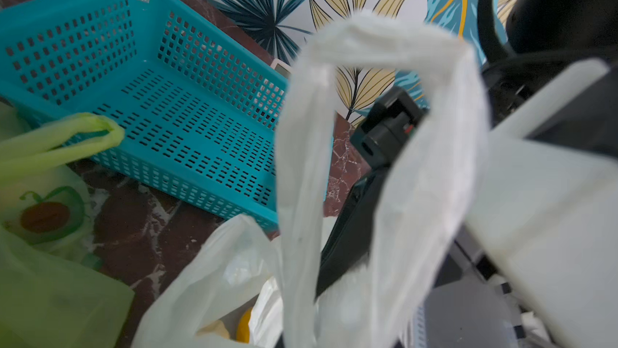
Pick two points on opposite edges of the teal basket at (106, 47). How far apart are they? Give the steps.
True size ≈ 24.8 cm
Opposite edges: (107, 167), (196, 13)
Size in the image = sqrt((196 - 107)^2 + (167 - 13)^2) = 178 px
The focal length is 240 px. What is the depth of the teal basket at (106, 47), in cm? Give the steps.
Depth = focal length * true size / size in the image = 240 * 24.8 / 178 = 33.4 cm
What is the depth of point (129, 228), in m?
0.285
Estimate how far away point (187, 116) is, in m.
0.400
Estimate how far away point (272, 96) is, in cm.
45.5
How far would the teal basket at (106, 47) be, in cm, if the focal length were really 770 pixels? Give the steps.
Depth = focal length * true size / size in the image = 770 * 24.8 / 178 = 107.3 cm
